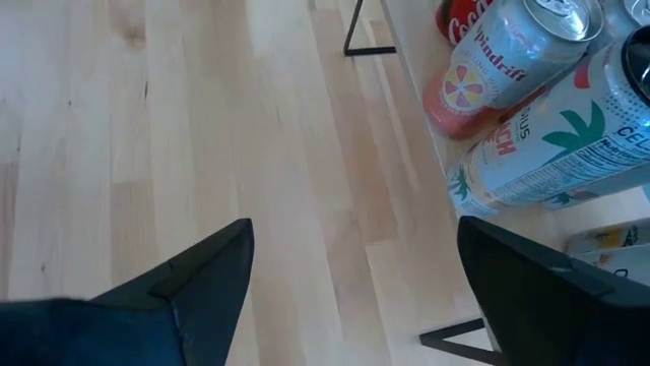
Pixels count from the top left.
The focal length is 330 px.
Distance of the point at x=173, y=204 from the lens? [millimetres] From where the picture was taken, the point at x=173, y=204 is about 384 millimetres away.
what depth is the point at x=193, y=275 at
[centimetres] The point at x=193, y=275 appears at a camera distance of 6.8 centimetres.
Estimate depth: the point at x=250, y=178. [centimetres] The point at x=250, y=178 lies at roughly 40.9 centimetres from the camera.
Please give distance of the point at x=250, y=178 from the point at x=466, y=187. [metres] The vector from the point at x=250, y=178 to the point at x=466, y=187 has a length of 0.255 metres.
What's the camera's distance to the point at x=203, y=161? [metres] The distance between the lens and the point at x=203, y=161 is 0.407 metres.
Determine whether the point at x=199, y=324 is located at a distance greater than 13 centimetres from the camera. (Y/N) N
